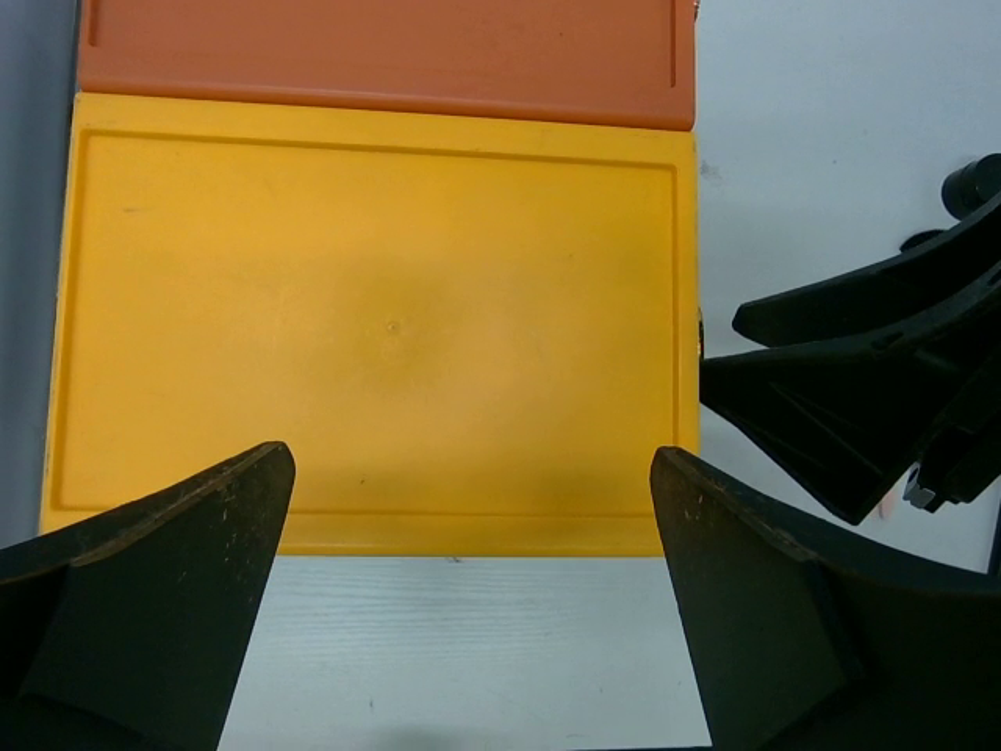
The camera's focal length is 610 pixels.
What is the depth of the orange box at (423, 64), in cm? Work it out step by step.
Real span ~ 22.7 cm
Edge pixels: (80, 64), (693, 64)
Span in pixels = 693 - 80 = 613 px
Distance from the camera = focal length * real span / span in pixels = 610 * 22.7 / 613 = 22.6 cm
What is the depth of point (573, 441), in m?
0.22
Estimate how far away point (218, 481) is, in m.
0.11
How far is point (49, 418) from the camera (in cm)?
20.6
